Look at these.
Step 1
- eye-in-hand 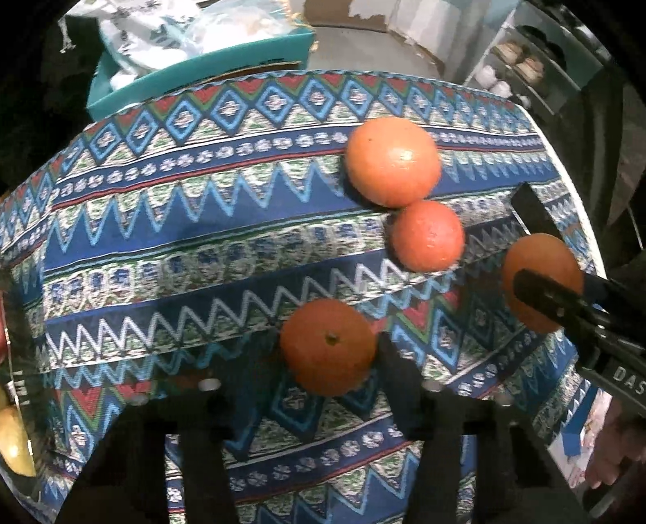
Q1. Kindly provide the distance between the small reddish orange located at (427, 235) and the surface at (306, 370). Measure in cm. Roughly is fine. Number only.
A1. 10

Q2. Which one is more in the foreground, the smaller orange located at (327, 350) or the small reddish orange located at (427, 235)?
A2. smaller orange

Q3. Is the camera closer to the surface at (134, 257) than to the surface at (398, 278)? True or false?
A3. True.

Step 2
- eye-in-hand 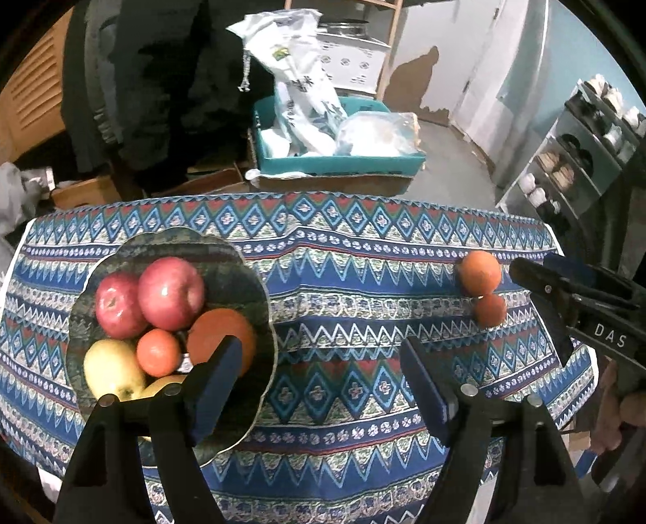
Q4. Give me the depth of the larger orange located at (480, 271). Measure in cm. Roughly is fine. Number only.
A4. 28

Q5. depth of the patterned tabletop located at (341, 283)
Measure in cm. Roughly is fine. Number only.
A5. 27

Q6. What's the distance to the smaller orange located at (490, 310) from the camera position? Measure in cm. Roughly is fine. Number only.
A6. 27

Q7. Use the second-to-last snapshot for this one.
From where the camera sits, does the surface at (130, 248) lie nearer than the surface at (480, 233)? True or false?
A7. True.

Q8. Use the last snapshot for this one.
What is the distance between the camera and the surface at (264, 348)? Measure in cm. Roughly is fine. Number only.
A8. 20

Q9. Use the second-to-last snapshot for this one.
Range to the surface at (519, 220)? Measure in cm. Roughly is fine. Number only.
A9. 20

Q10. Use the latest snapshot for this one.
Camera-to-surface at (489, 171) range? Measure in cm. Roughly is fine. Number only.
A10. 131

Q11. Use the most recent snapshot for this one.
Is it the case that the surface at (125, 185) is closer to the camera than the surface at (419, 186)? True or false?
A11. True.

